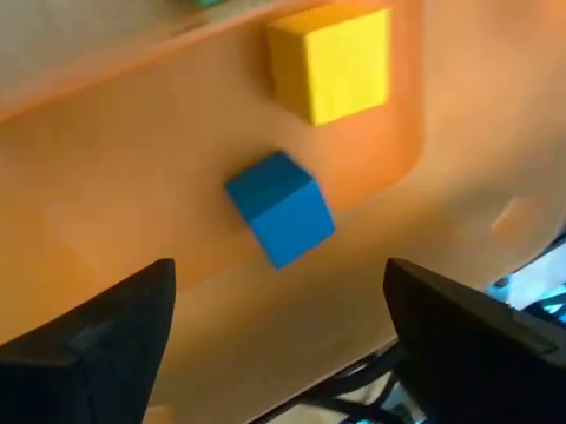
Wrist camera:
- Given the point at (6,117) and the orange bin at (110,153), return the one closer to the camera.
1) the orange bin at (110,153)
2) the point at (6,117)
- 2
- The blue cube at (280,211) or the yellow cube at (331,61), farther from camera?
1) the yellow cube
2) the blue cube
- 2
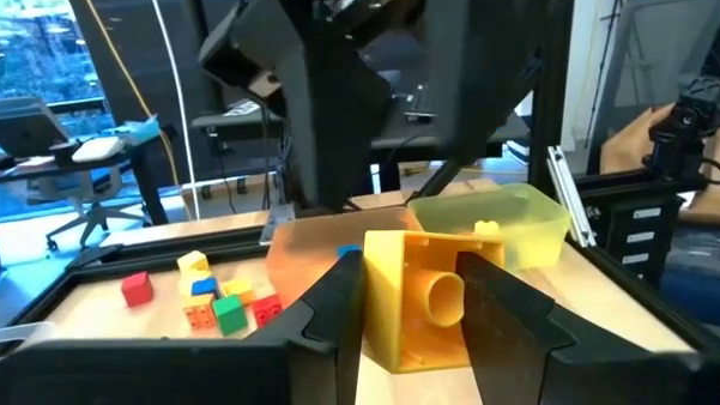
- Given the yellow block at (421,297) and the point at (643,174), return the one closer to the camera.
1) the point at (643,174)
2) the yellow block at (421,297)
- 2
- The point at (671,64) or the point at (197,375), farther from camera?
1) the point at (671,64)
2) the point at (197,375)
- 1
